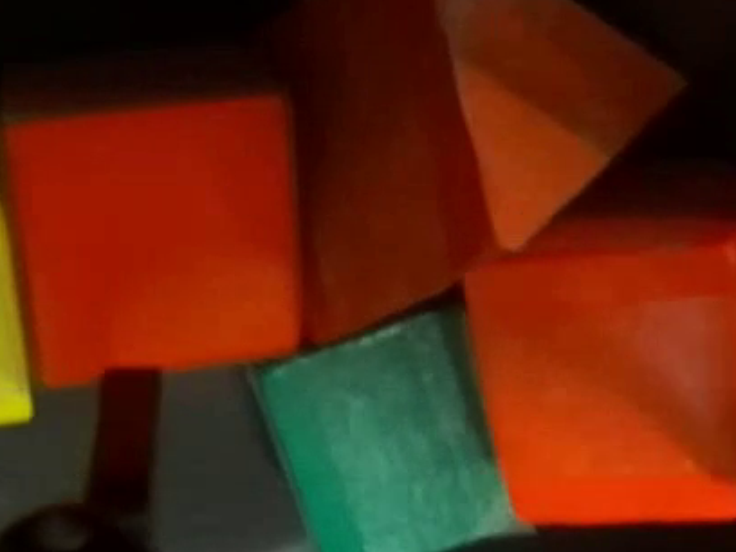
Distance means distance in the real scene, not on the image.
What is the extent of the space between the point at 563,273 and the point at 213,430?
0.243ft

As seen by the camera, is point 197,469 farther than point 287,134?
Yes

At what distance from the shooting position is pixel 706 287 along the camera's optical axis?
0.164 meters

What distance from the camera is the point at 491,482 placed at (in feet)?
0.617

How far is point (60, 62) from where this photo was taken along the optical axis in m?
0.174

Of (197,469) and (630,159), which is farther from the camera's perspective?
(197,469)

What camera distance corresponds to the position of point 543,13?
16.0 centimetres

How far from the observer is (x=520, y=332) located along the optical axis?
168 millimetres

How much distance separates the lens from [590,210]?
170 millimetres

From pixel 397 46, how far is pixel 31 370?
61mm

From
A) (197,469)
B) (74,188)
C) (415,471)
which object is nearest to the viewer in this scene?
(74,188)

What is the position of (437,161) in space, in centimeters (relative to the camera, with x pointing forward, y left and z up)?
(15.8, -0.8, 1.3)

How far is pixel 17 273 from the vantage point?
0.164 meters

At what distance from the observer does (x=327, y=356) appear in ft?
0.596

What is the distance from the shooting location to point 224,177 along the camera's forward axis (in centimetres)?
16.5

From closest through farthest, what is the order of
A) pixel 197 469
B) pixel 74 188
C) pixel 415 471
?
pixel 74 188
pixel 415 471
pixel 197 469

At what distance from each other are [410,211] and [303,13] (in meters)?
0.031

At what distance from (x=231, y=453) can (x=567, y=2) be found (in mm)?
94

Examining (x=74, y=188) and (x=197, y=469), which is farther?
(x=197, y=469)

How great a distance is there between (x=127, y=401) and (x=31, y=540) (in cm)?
3.3

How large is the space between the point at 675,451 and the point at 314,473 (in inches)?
1.91

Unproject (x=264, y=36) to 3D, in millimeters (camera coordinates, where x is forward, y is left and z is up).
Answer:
(180, 14, 32)

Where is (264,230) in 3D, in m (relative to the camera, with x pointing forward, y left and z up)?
(0.169, 0.013, 0.006)
